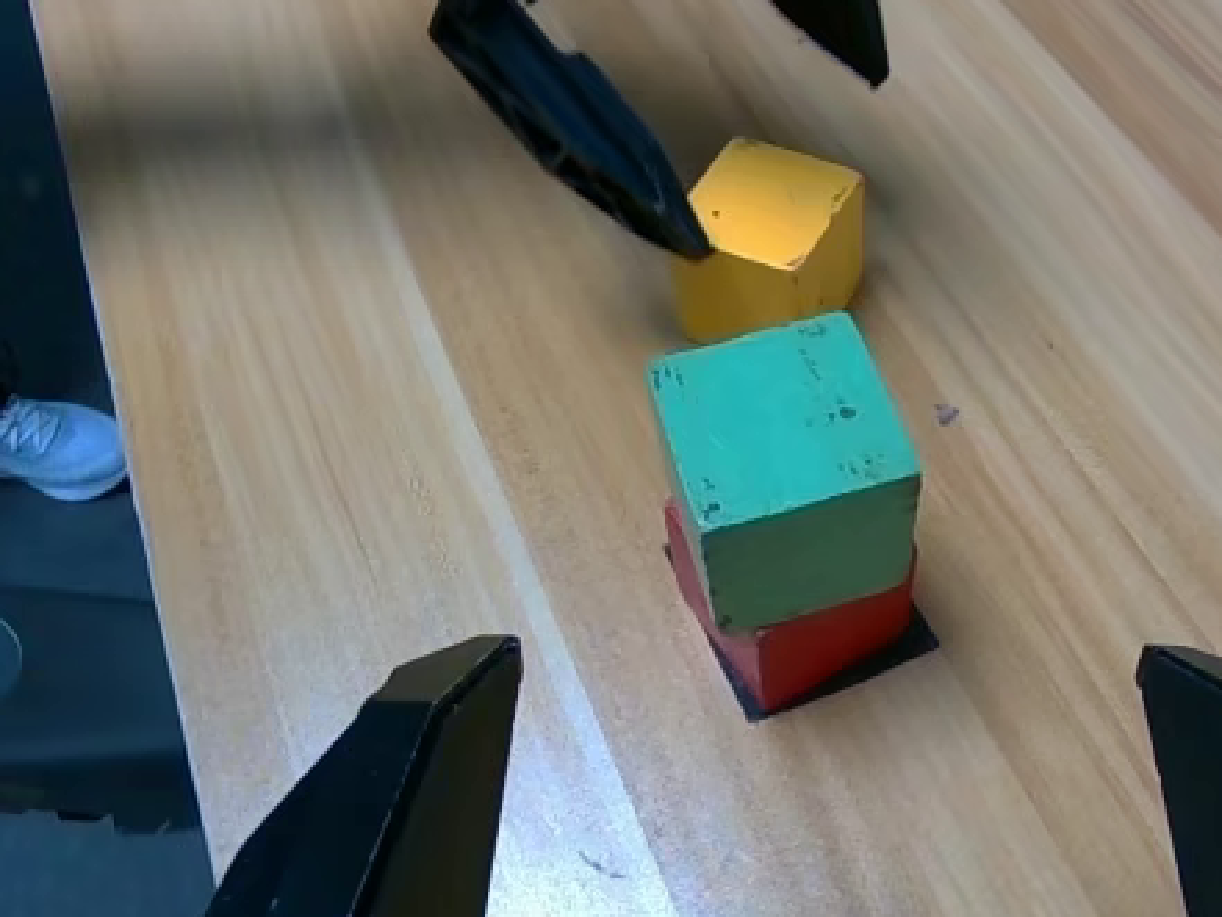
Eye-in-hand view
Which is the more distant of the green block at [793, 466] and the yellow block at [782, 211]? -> The yellow block.
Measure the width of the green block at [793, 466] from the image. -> 4.2 cm.
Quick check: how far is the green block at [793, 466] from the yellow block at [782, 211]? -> 11.0 cm.
